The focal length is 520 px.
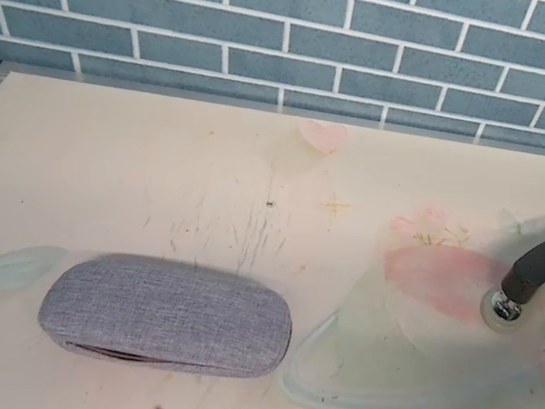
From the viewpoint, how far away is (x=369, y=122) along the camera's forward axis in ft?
2.006

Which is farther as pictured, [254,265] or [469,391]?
[254,265]

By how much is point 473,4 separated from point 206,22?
275 millimetres

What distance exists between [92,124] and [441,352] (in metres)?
0.377

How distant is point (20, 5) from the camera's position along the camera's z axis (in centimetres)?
58.5

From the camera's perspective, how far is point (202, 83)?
0.615 m

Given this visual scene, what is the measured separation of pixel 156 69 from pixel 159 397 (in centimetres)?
33.8

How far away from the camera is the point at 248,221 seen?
1.609 feet

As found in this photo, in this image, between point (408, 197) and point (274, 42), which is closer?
point (408, 197)

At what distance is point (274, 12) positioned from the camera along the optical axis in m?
0.535

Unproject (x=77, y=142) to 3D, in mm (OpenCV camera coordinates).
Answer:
(-168, -57, 540)

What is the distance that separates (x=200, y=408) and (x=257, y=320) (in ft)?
0.201

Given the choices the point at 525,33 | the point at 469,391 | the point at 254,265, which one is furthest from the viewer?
the point at 525,33

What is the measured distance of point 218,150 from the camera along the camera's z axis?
54.2cm

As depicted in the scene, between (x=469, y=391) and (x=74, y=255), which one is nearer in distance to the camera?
(x=469, y=391)

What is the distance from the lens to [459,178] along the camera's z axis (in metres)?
0.533

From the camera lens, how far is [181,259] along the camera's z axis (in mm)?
465

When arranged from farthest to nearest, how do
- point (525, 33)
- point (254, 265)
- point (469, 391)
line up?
point (525, 33), point (254, 265), point (469, 391)

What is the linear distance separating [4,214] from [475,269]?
39.1 centimetres

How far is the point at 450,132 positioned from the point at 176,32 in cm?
32.2

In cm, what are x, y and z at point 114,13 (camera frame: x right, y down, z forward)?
(-15.1, -18.2, 57.1)

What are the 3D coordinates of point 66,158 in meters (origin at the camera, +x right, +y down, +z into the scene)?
(-0.170, -0.042, 0.527)

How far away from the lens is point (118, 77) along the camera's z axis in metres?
0.627
